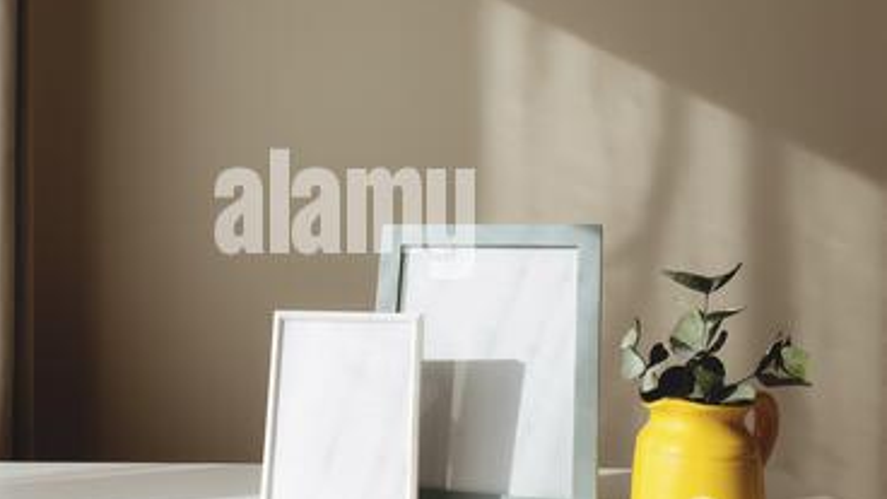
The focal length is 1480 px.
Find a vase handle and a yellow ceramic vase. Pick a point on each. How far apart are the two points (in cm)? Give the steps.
Vase handle: at (765, 425), depth ≈ 138.8 cm
Yellow ceramic vase: at (702, 476), depth ≈ 126.6 cm
Offset across the image ≈ 9.2 cm
Depth offset = 138.8 − 126.6 = 12.2 cm
Straight-line distance = √(offset across the image² + depth offset²) = √(9.2² + 12.2²) = 15.3 cm
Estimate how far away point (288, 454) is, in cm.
135.9
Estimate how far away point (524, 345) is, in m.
1.368
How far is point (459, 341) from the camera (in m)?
1.389
